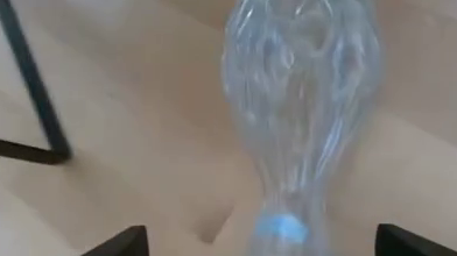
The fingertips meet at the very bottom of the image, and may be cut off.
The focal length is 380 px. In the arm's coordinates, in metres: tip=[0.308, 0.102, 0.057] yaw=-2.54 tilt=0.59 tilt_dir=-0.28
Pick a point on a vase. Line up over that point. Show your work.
Vase: pixel (302, 49)
Going straight down, the gripper lands at: (314, 229)
Gap right in the image ~ -0.004 m
Gap up in the image ~ 0.083 m
Image right, in the arm's axes = (cos(yaw), sin(yaw)) = (cos(-2.54), sin(-2.54)) = (-0.824, -0.566)
Image up, in the arm's axes = (-sin(yaw), cos(yaw)) = (0.566, -0.824)
Move = gap right * image right + gap up * image up = -0.004 * (-0.824, -0.566) + 0.083 * (0.566, -0.824) = (0.050, -0.066) m
Target = tip + move = (0.308, 0.102) + (0.050, -0.066) = (0.358, 0.036) m
Length of the move = sqrt(0.050**2 + (-0.066)**2) = 0.083 m
Lined up already (within 0.02 m)? 0.083 >= 0.02, so no
